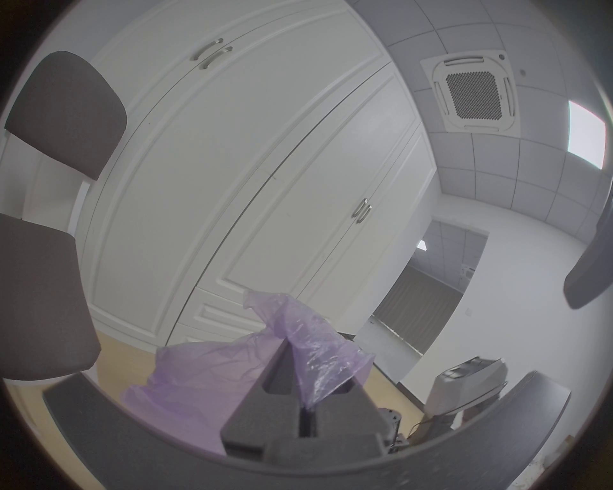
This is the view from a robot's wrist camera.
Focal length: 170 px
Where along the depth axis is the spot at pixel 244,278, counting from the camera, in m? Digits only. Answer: 0.563
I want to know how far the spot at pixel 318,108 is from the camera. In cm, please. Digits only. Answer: 46.5
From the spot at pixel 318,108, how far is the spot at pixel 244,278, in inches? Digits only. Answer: 25.5
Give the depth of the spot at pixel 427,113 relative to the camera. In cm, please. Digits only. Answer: 143.1
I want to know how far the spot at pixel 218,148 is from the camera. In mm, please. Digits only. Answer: 384
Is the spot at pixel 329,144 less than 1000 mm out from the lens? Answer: yes
